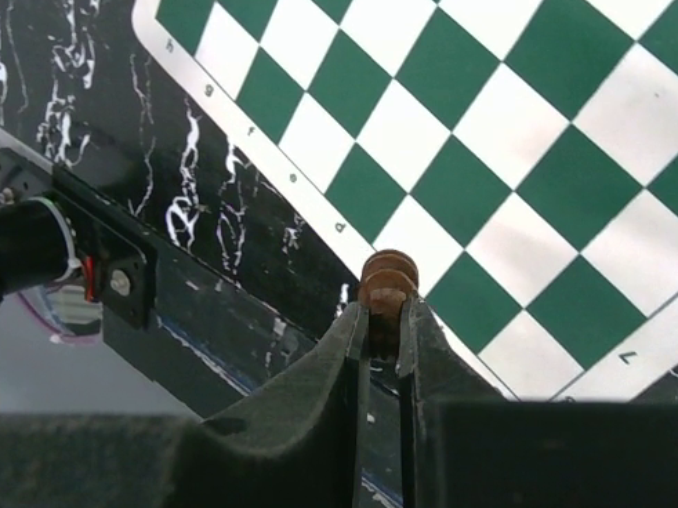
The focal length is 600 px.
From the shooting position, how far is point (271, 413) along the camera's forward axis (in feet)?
0.268

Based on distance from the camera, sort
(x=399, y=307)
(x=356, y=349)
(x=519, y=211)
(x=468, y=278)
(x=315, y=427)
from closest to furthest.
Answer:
(x=315, y=427) → (x=356, y=349) → (x=399, y=307) → (x=519, y=211) → (x=468, y=278)

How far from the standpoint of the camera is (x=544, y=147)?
0.745 ft

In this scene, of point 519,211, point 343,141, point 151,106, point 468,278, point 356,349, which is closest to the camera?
point 356,349

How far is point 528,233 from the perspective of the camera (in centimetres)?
24.2

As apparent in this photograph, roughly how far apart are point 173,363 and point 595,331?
31.4 centimetres

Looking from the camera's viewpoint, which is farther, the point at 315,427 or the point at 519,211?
the point at 519,211

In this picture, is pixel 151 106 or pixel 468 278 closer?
pixel 468 278

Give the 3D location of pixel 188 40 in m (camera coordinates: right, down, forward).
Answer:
(-0.082, -0.118, 0.340)

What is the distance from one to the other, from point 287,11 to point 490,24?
108mm

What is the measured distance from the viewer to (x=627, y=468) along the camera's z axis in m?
0.030

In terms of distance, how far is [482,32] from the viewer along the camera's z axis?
23.0 cm

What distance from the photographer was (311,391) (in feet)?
0.294

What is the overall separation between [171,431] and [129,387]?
0.502 metres

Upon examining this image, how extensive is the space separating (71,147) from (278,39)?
0.224 m

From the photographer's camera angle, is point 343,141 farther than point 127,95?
No

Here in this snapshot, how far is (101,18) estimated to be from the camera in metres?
0.387

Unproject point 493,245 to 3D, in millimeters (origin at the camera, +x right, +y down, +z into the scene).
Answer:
(67, -4, 254)

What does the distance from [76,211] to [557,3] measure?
1.226 ft

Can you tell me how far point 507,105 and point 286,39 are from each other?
0.120 m

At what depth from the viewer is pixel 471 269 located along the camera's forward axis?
0.265 meters

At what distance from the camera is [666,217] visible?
0.205 m

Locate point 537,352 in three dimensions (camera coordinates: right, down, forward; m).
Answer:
(0.087, 0.043, 0.255)
